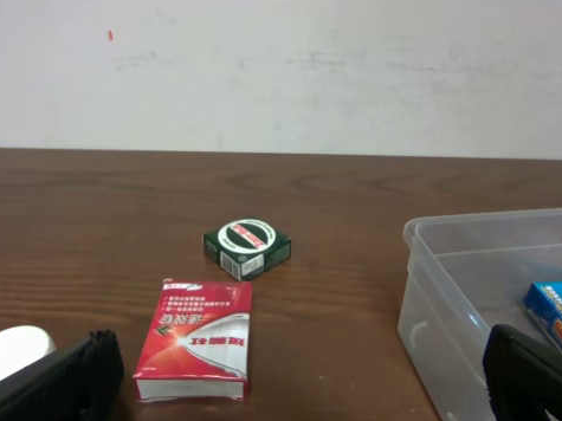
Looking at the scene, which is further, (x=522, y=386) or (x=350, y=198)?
(x=350, y=198)

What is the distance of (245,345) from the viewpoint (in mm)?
261

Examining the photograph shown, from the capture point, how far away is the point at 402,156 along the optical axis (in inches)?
24.72

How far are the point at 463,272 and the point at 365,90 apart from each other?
35.0 centimetres

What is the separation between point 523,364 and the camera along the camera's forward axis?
8.0 centimetres

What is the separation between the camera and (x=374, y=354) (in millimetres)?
294

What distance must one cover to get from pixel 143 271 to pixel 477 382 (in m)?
0.292

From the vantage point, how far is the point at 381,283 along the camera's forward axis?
1.193 ft

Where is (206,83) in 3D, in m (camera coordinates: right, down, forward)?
(-0.108, -0.186, 0.565)

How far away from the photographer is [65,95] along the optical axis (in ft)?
1.874

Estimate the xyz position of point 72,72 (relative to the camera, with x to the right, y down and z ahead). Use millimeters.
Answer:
(-297, -197, 556)

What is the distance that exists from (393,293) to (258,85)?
365 mm

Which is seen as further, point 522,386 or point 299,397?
point 299,397

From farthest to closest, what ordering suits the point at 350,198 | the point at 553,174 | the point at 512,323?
the point at 553,174 > the point at 350,198 > the point at 512,323

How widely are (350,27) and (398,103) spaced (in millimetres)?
133

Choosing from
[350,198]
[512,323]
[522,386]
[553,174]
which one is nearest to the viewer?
[522,386]

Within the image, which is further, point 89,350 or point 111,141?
point 111,141

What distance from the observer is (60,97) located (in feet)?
1.877

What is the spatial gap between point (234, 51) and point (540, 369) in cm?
54.6

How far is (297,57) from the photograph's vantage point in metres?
0.548

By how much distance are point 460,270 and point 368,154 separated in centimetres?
34.7

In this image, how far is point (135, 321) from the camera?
0.317 meters

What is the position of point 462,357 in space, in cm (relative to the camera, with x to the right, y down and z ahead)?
(10.6, 8.6, 21.9)
